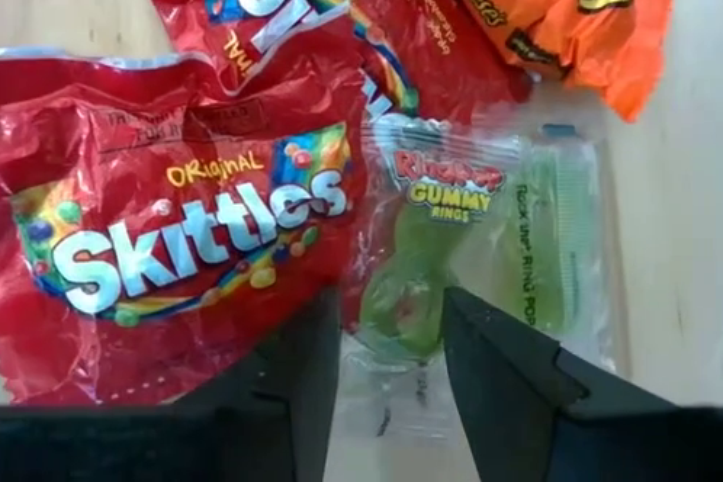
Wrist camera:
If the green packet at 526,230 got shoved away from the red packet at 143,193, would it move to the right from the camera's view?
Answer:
Yes
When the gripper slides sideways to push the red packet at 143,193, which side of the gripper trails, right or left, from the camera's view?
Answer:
Right
